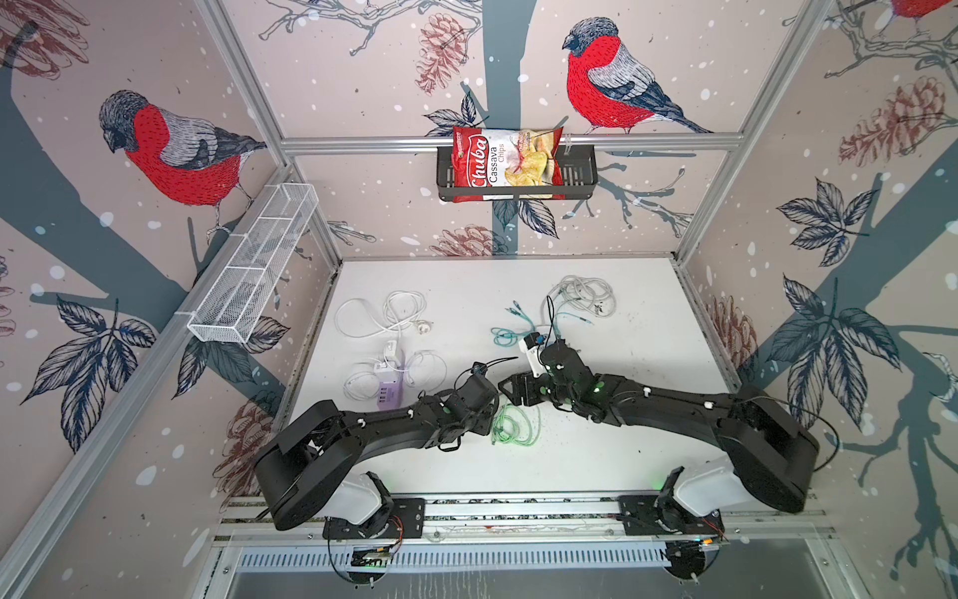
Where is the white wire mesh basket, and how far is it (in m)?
(232, 302), 0.726 m
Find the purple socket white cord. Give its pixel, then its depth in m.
(404, 310), 1.103 m
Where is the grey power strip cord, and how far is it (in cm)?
(594, 296), 113.2 cm
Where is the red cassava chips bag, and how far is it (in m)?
(490, 156), 0.908 m
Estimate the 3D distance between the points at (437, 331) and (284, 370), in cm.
42.7
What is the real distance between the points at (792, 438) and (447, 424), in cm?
48.1
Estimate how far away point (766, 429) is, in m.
0.489
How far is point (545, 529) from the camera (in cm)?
73.3
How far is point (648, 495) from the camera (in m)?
0.761
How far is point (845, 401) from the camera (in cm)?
69.7
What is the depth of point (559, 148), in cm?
92.6
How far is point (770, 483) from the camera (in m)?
0.434
